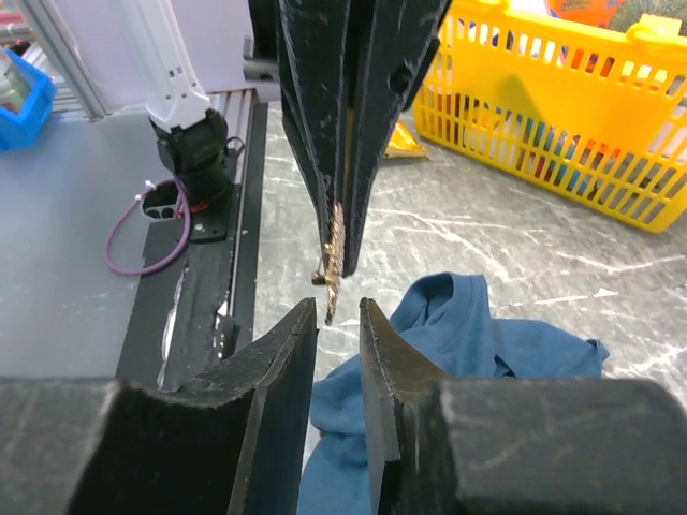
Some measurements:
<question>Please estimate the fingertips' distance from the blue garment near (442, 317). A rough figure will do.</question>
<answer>25 cm</answer>
